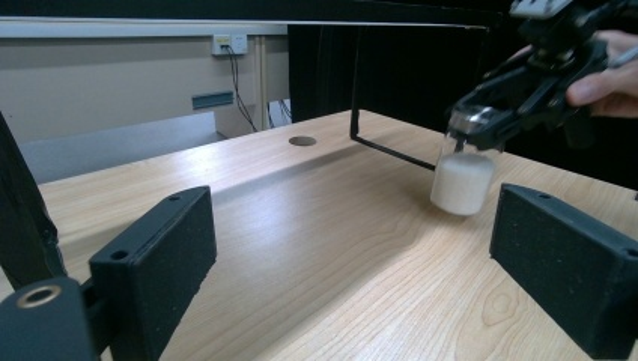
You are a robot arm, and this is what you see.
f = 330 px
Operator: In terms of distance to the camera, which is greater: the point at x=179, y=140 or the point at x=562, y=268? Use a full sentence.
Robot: Measured from the camera, the farther of the point at x=179, y=140 and the point at x=562, y=268 is the point at x=179, y=140.
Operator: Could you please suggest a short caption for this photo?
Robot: Gripper holding a jar above a table
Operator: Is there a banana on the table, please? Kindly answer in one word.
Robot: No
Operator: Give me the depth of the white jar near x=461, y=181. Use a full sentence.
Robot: In camera coordinates, the white jar near x=461, y=181 has a depth of 43.5 centimeters.
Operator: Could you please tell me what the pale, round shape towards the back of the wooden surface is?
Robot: It looks like a round hole in the tabletop.
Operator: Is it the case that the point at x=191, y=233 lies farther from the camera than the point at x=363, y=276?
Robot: no
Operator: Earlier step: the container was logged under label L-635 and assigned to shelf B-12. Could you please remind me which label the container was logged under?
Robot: The container was logged under label L-635.
